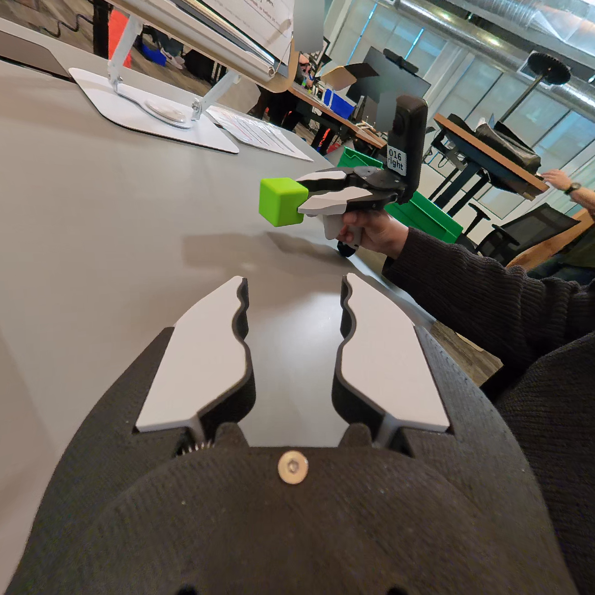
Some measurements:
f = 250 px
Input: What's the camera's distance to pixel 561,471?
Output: ~199 mm
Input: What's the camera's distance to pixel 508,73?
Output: ~4949 mm
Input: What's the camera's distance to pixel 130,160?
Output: ~299 mm
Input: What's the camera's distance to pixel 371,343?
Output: ~84 mm
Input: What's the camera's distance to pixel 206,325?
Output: ~92 mm
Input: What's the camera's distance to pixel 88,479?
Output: ~52 mm
